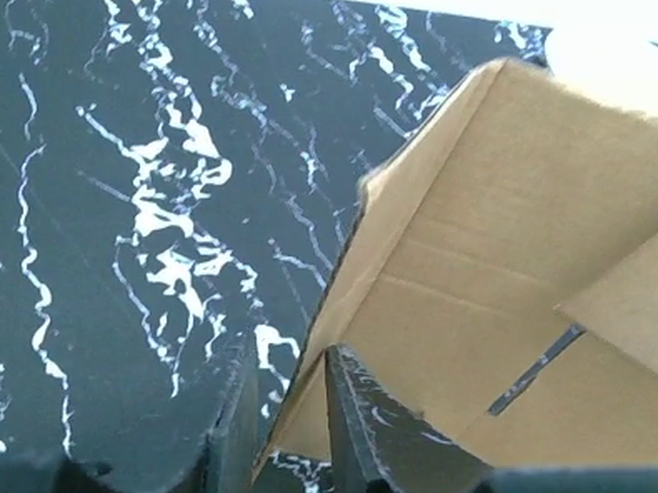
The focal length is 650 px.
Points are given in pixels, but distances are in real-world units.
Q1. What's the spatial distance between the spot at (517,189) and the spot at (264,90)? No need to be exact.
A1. Roughly 28 centimetres.

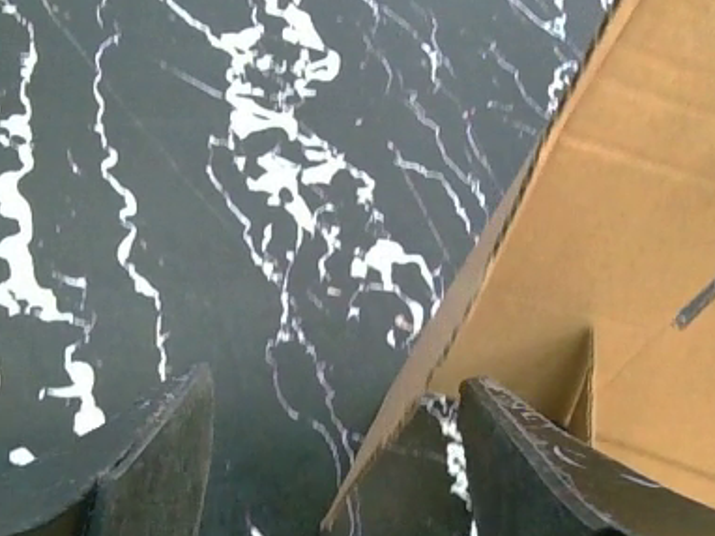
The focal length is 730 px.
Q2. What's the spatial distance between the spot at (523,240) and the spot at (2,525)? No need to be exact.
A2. Roughly 15 centimetres.

